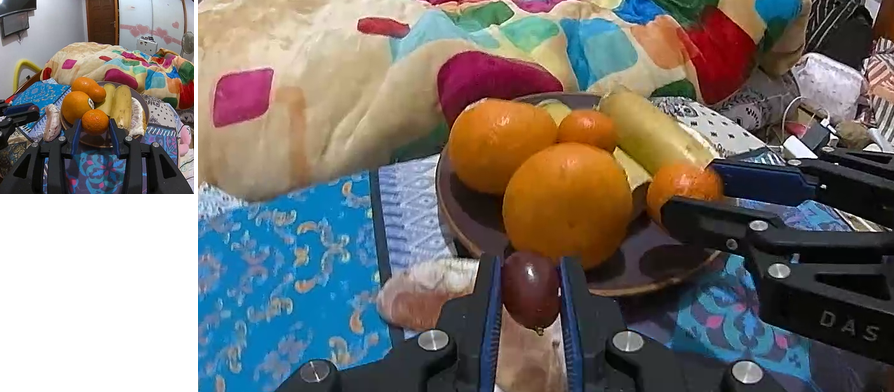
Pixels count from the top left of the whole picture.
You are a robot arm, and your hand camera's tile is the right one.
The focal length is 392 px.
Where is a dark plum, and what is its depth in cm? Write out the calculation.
Position in the image: (530, 289)
Endpoints: (531, 252), (531, 328)
Span in pixels = 328 − 252 = 76 px
True span ≈ 2.3 cm
Depth = focal length × true span / span in pixels = 392 × 2.3 / 76 = 11.9 cm
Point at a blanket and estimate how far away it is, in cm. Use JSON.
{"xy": [329, 88], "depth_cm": 41.6}
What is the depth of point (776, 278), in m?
0.095
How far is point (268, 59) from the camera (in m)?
0.430
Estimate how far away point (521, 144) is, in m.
0.205
